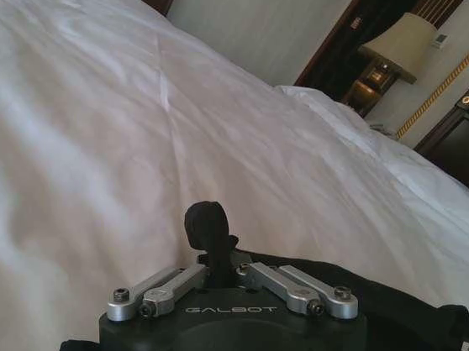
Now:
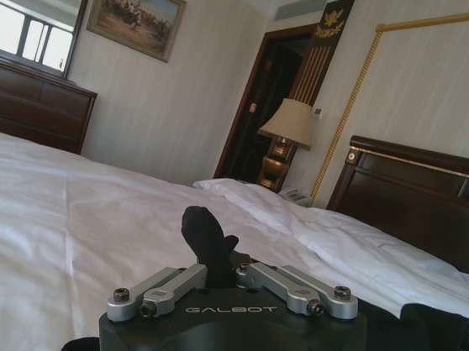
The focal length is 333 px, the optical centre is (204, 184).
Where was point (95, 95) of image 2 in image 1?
out of view
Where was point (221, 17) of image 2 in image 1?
out of view
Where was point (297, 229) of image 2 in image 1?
[387, 157]
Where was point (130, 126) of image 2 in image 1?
[215, 14]
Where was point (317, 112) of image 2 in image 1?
[439, 39]
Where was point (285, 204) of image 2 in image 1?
[373, 132]
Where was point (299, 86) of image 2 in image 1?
[428, 2]
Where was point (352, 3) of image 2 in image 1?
out of view
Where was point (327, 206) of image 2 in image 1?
[414, 149]
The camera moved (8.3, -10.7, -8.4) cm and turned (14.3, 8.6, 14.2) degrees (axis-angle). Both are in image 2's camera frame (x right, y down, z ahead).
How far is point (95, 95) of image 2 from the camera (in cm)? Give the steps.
Match in image 1: out of view, so can't triangulate
Depth by eye ~ 271.6 cm
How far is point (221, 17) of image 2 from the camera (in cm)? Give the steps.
Match in image 1: out of view, so can't triangulate
Depth by eye ~ 344.1 cm
